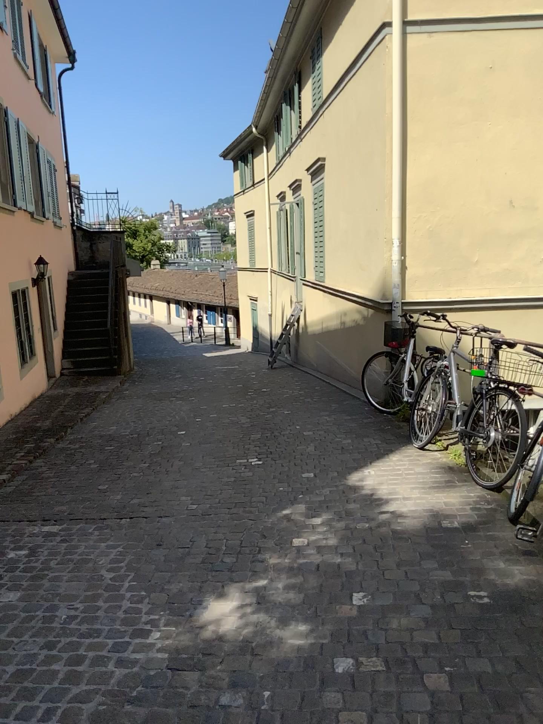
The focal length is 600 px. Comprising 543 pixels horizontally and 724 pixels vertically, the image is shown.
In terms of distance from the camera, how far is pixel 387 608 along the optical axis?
8.69 ft

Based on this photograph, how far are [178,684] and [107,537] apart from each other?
1.59 meters

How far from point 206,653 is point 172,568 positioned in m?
0.82

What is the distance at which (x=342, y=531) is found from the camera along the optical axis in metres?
3.52

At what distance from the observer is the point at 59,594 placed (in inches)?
116

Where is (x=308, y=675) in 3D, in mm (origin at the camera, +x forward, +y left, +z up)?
(2217, -131, -1163)

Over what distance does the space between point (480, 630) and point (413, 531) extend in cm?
101

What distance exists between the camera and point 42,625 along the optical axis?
2682 mm

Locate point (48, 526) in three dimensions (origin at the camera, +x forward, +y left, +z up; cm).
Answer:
(392, 146, -108)

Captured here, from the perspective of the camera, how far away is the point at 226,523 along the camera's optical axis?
3773 millimetres

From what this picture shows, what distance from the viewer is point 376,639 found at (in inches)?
95.4

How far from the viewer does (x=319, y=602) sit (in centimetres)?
274

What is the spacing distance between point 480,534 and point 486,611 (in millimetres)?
812

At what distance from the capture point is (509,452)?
173 inches

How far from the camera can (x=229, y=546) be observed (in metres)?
3.42

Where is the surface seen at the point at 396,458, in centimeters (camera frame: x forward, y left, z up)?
(498, -102, -81)
